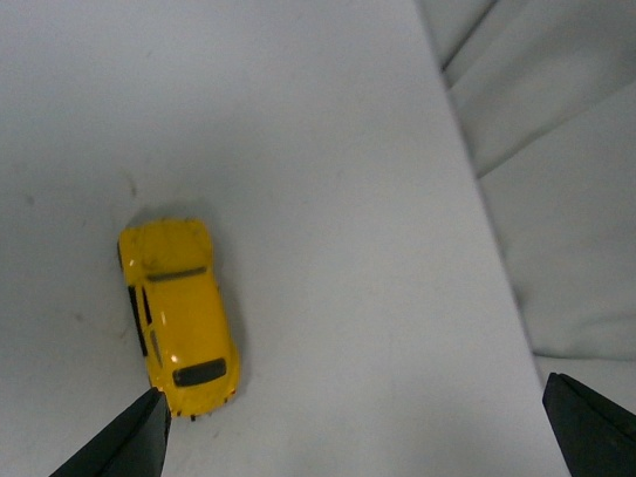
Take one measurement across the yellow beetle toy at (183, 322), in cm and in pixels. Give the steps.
True size ≈ 10.0 cm
Opposite edges: (158, 221), (206, 413)
Size in the image = sqrt((206 - 158)^2 + (413 - 221)^2) = 198 px
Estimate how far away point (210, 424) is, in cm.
25.5
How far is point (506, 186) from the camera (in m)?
0.324
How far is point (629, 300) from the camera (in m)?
0.259
